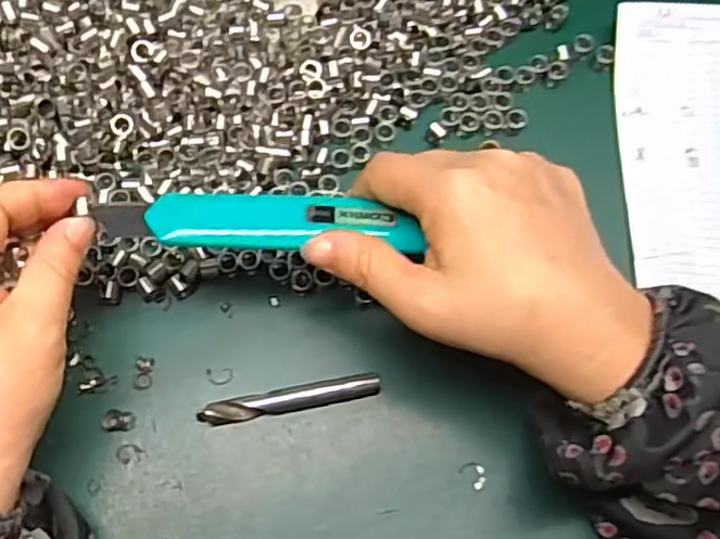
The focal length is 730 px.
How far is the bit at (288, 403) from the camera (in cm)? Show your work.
Edge pixels: (196, 419), (382, 383)
Physical span ≈ 8.3 cm
Span in pixels = sqrt((382 - 196)^2 + (419 - 383)^2) = 189 px
Distance from the camera = focal length * physical span / span in pixels = 730 * 8.3 / 189 = 32.1 cm
